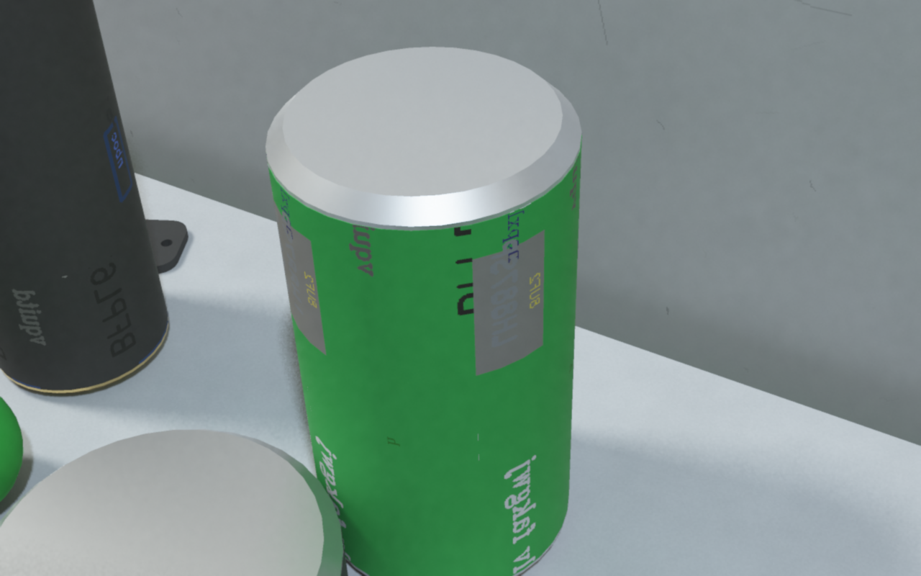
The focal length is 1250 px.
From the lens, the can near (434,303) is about 25 centimetres away.
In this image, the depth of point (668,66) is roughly 34 centimetres.
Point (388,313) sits 25 centimetres from the camera.
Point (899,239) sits 33 centimetres from the camera.
